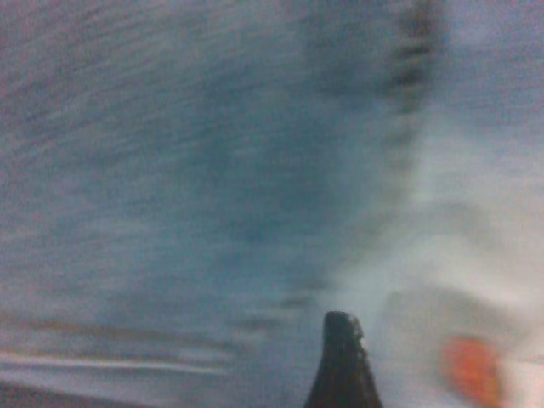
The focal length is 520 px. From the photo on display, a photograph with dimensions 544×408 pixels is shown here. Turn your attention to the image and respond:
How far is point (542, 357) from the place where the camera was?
15.5cm
